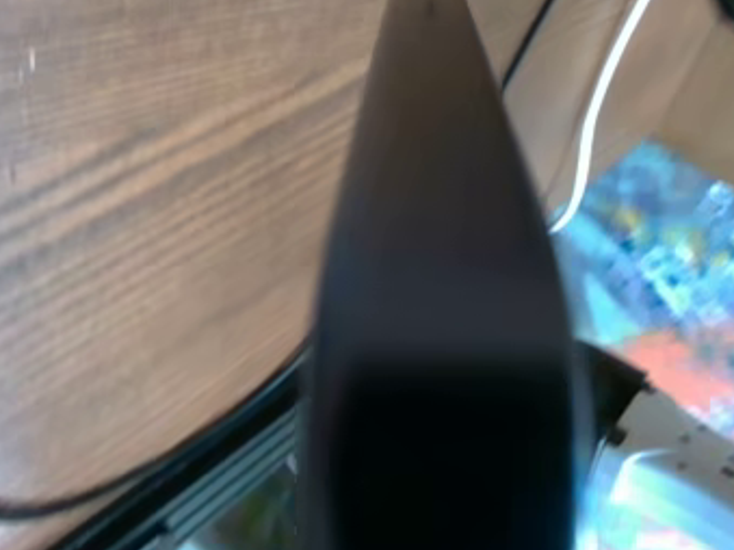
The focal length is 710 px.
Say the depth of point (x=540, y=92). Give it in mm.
That's 465 mm.
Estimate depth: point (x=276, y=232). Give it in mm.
Around 314 mm.
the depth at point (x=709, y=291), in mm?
I'd estimate 967 mm.
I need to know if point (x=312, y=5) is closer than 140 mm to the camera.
Nope.
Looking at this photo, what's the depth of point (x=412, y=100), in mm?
71 mm from the camera.
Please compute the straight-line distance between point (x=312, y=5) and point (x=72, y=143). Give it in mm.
Around 93 mm, point to point.
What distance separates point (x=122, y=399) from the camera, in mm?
Its depth is about 300 mm.
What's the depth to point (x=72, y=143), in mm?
Roughly 202 mm.
